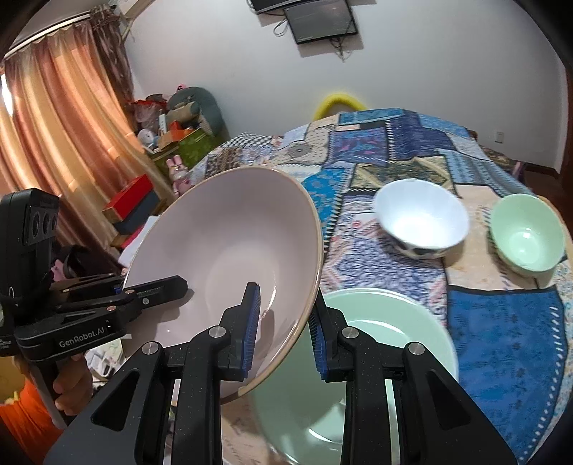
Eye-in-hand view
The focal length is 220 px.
**Question:** Find the distance between the green plate at 400,319 and the camera. Reply in plain English.
**Answer:** Around 19 cm.

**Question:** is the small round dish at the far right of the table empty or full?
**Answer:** empty

**Question:** 24 cm — is the spot at 236,179 closer than that to the camera? Reply YES or NO.
**Answer:** YES.

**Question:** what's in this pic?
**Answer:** A black gripper holds a large pale bowl above a table with a patchwork cloth and a few other bowls, with curtains and a cluttered pile behind.

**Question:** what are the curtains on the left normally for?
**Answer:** covering a window

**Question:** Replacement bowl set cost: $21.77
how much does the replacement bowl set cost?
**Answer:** The replacement bowl set costs $21.77.

